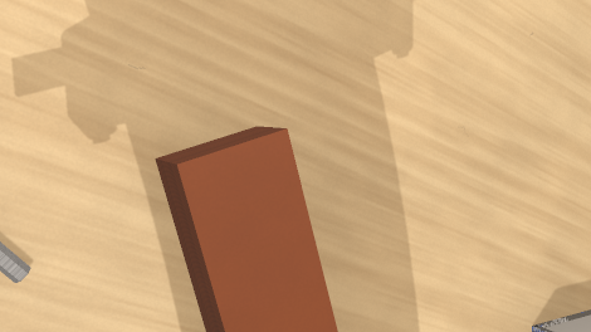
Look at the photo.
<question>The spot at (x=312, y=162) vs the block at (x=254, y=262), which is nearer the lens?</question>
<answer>block at (x=254, y=262)</answer>
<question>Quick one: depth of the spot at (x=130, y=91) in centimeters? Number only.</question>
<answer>20.2</answer>
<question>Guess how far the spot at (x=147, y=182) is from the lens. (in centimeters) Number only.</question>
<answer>20.7</answer>
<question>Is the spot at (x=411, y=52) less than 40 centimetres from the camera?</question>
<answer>yes</answer>
